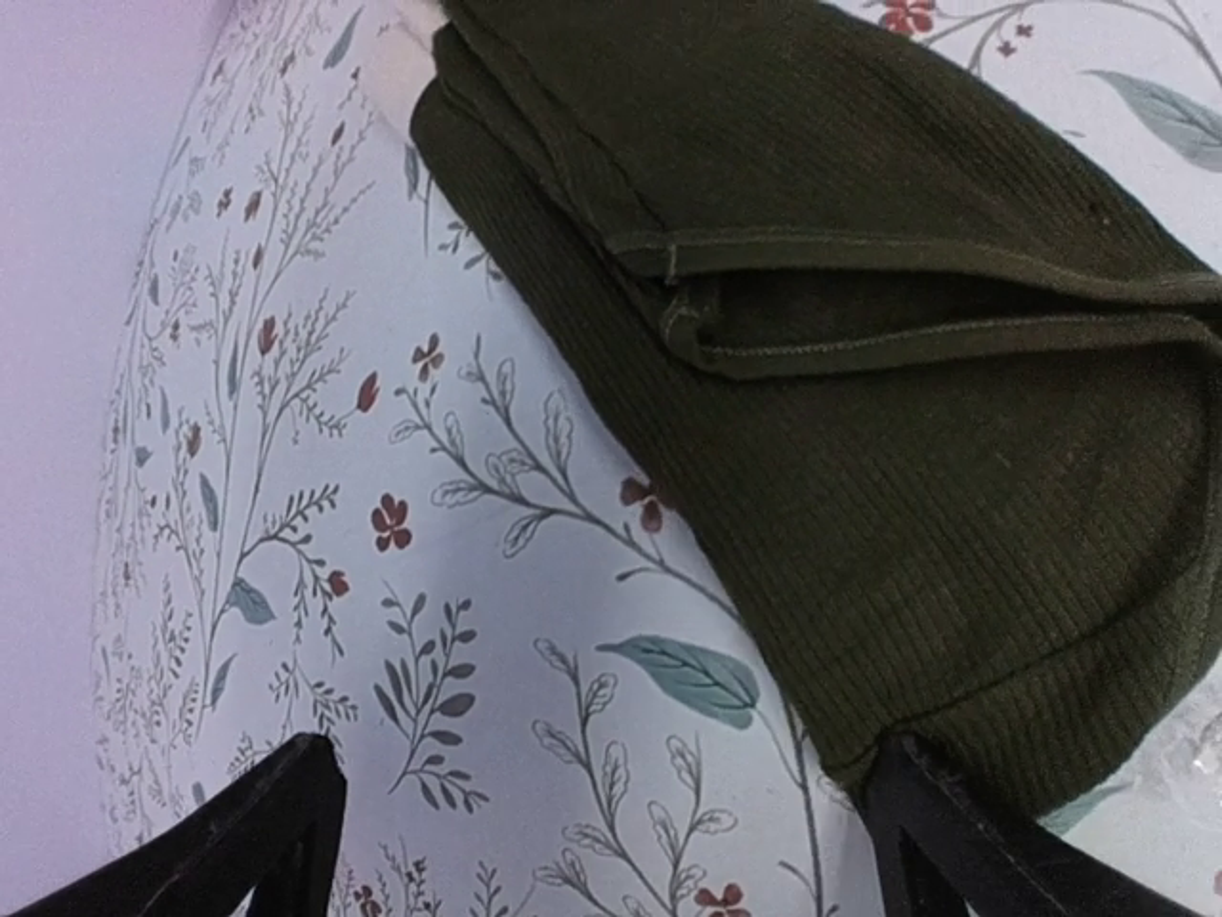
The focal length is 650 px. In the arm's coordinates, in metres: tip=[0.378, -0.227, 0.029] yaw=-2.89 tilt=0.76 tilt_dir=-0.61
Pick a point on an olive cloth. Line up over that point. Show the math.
Olive cloth: pixel (898, 344)
Spot straight below the gripper: (686, 729)
Gap right in the picture: about 0.041 m
Gap up in the picture: about 0.069 m
Picture right, in the arm's axes = (cos(yaw), sin(yaw)) = (cos(-2.89), sin(-2.89)) = (-0.969, -0.249)
Picture up, in the arm's axes = (-sin(yaw), cos(yaw)) = (0.249, -0.969)
Move = gap right * picture right + gap up * picture up = 0.041 * (-0.969, -0.249) + 0.069 * (0.249, -0.969) = (-0.023, -0.077) m
Goal = tip + move = (0.378, -0.227) + (-0.023, -0.077) = (0.355, -0.304) m
Distance to move = sqrt((-0.023)^2 + (-0.077)^2) = 0.080 m
Lined up to begin with (within 0.02 m)? 0.080 >= 0.02, so no
